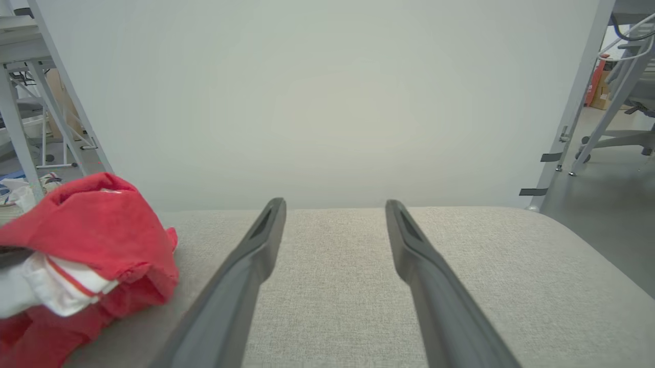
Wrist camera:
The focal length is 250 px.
From the camera's viewpoint, the farther of point (375, 250) and point (340, 280) is point (375, 250).
The nearer to the camera, of point (133, 352) and point (532, 160), is point (133, 352).
Measured from the camera, point (590, 142) is 1.39 m away.
Point (185, 13) lies at roughly 0.51 m from the camera.
The z-distance from the camera to point (532, 248) is 0.35 m.
Measured point to point, point (375, 250) and point (532, 248) are 0.22 m apart.
